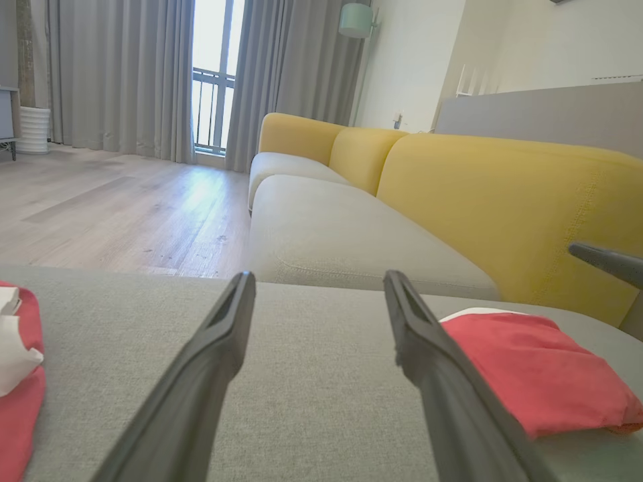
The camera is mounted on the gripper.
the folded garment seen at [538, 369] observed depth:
27.6 centimetres
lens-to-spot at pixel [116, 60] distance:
313.1 centimetres
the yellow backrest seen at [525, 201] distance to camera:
78.3 centimetres
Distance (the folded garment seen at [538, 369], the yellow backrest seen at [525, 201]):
62.3 centimetres
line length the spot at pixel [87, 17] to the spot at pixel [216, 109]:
136.6 centimetres
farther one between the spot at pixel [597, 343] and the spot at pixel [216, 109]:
The spot at pixel [216, 109]
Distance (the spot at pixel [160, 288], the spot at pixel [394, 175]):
134.1 centimetres
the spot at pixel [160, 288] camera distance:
38.0 centimetres
